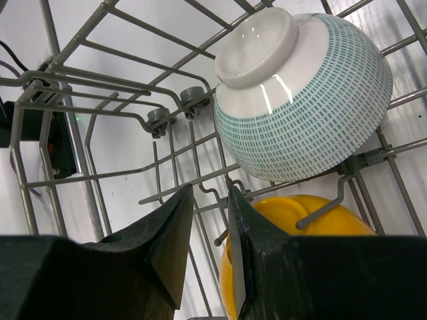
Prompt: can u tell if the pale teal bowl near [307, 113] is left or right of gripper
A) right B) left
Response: A

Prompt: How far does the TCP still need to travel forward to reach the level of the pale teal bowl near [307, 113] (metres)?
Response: 0.016 meters

